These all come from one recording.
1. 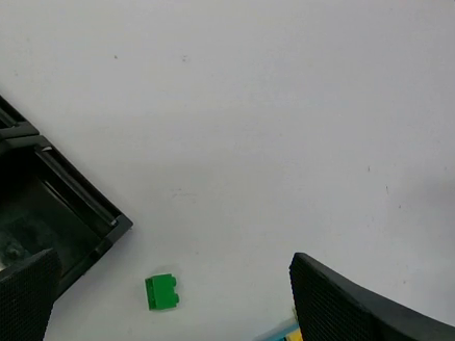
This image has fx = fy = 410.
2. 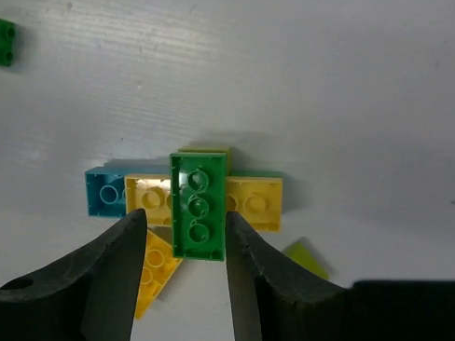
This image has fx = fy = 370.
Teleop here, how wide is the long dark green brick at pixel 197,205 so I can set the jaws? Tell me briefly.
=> The long dark green brick at pixel 197,205 has a width of 3.1 centimeters.
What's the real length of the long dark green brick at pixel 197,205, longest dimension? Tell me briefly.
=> The longest visible dimension of the long dark green brick at pixel 197,205 is 6.6 centimeters.
